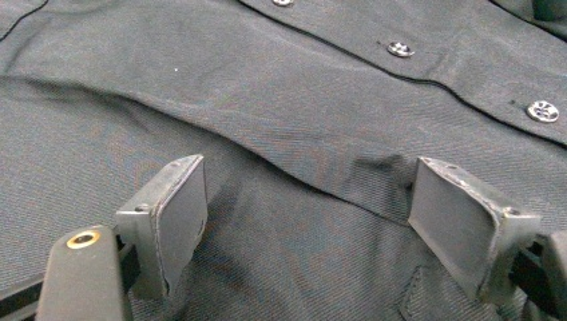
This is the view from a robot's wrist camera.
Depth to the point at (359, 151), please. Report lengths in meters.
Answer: 0.108 meters.
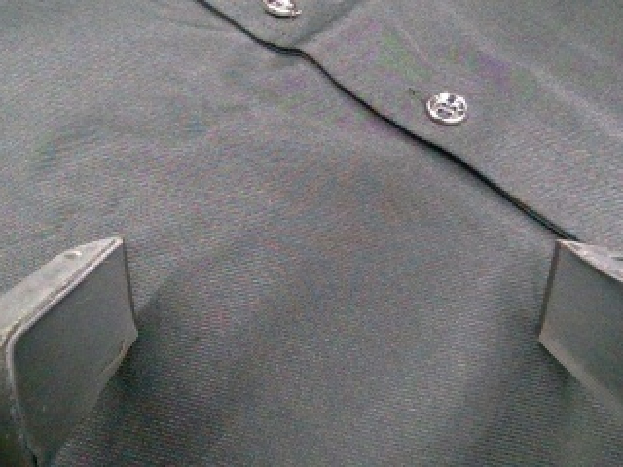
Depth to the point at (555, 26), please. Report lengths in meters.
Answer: 0.140 meters.
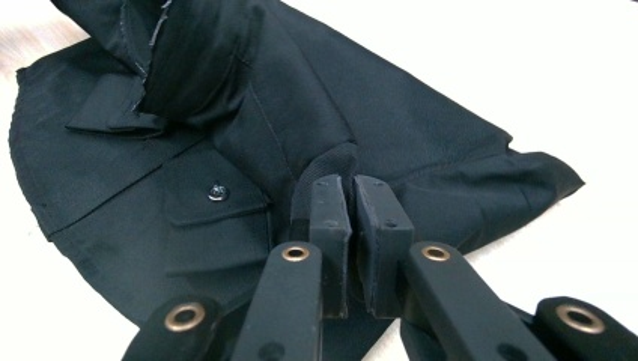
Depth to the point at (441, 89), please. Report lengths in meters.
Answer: 0.233 meters.
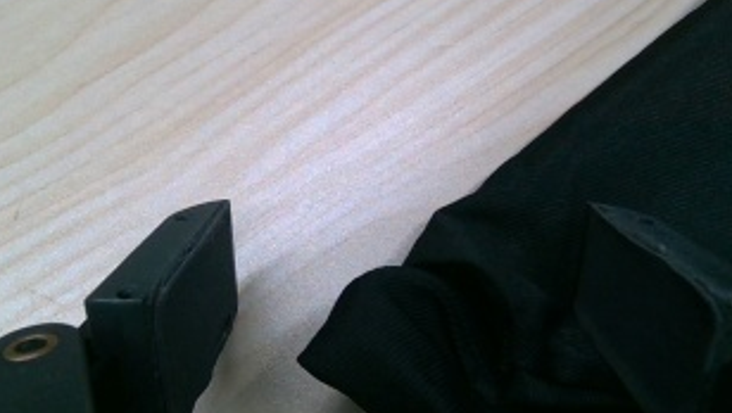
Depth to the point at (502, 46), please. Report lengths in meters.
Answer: 0.143 meters.
